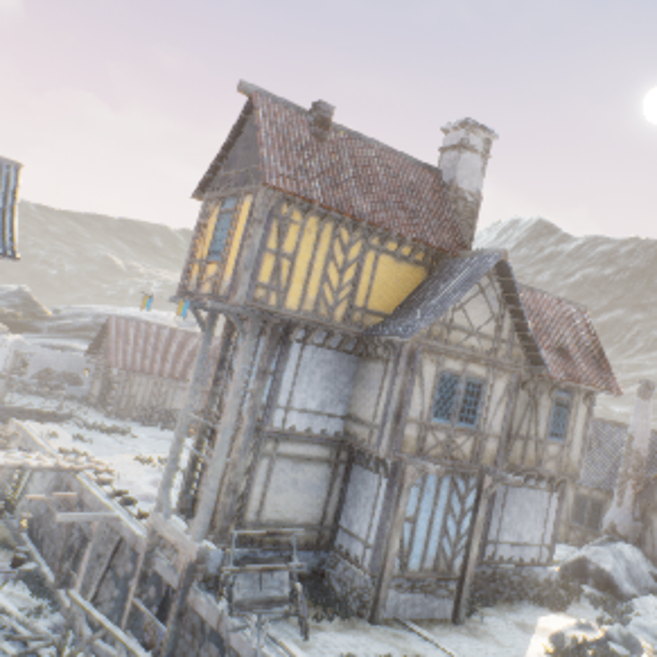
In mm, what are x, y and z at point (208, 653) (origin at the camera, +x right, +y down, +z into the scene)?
(-2542, 7433, 18387)

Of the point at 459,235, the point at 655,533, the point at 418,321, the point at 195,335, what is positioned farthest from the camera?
the point at 195,335

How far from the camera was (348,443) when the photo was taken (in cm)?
2064

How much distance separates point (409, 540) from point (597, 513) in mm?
16350

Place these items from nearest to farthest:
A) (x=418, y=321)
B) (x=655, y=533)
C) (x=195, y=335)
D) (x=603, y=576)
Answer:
(x=418, y=321) < (x=603, y=576) < (x=655, y=533) < (x=195, y=335)

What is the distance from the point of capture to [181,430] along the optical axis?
21788 mm

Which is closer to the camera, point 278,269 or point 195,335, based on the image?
point 278,269

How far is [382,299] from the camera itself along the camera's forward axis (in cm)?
2058

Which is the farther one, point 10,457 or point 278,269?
point 10,457

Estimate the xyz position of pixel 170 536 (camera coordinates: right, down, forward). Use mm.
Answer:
(-3875, 5297, 20538)

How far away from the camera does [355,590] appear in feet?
63.4

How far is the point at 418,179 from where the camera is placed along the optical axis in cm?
2273

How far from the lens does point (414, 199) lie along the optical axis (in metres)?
21.8

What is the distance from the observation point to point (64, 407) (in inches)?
1885

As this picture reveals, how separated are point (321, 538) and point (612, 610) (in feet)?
33.4

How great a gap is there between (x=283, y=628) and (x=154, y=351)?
3390cm

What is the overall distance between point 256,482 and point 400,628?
5164 millimetres

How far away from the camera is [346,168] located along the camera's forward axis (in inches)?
815

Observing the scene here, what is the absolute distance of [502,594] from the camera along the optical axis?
901 inches

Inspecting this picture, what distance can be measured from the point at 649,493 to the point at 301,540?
1658 cm

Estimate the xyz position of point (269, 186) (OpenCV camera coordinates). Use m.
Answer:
(-1.33, -3.58, 18.11)

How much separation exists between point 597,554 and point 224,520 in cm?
1463

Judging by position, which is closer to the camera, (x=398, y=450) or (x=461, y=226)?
(x=398, y=450)
